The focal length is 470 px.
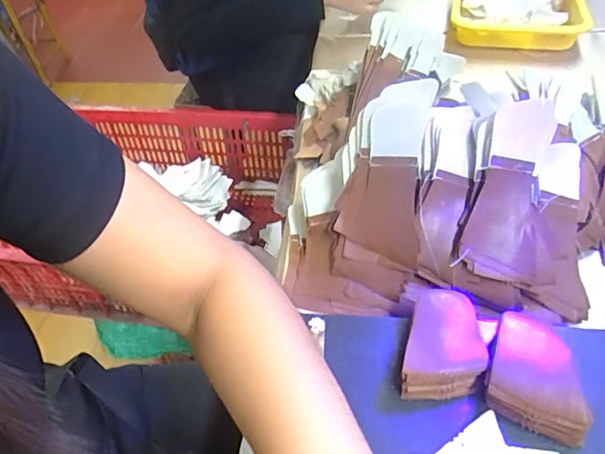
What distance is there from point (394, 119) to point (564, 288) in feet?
0.691

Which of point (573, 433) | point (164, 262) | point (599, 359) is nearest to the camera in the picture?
point (164, 262)

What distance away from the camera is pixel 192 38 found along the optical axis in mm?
839

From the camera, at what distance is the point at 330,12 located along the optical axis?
0.812 meters

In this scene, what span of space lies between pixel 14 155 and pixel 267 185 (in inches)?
33.47

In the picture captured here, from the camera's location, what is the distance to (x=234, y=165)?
1.065 metres

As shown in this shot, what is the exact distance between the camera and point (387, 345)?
391mm

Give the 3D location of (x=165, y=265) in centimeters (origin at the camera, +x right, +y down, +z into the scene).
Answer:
(-7.9, 2.2, 26.9)

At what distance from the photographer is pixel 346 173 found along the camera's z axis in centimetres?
45.9

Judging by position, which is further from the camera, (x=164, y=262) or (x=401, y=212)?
(x=401, y=212)

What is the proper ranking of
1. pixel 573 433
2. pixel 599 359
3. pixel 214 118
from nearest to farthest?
pixel 573 433, pixel 599 359, pixel 214 118

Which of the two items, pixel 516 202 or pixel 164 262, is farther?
pixel 516 202

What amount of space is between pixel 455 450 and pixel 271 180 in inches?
31.93

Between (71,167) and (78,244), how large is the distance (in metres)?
0.041

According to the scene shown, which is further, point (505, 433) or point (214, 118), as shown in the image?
point (214, 118)

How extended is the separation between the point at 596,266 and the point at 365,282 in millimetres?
230

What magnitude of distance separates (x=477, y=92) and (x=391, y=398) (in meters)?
0.391

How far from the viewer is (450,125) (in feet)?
1.480

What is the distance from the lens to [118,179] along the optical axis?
0.821ft

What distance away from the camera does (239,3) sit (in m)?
0.823

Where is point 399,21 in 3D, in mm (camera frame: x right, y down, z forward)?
(122, -260, 607)

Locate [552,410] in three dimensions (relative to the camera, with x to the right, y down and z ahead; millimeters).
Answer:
(167, 123, 326)

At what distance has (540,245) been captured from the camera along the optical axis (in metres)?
0.417
